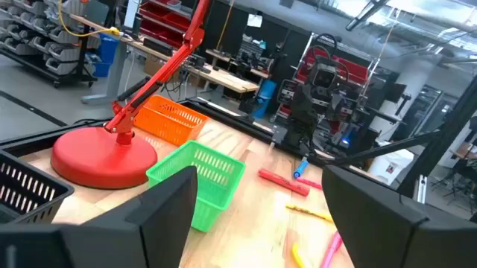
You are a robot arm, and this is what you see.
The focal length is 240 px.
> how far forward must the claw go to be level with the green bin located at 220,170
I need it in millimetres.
about 296 mm
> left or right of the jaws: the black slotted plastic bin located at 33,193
left
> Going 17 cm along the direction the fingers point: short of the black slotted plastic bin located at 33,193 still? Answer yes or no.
no
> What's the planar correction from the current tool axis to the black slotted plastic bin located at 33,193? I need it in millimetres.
left: 226 mm; down: 85 mm
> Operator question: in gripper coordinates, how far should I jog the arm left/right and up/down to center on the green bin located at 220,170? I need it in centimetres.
left: 4.7 cm; down: 15.3 cm
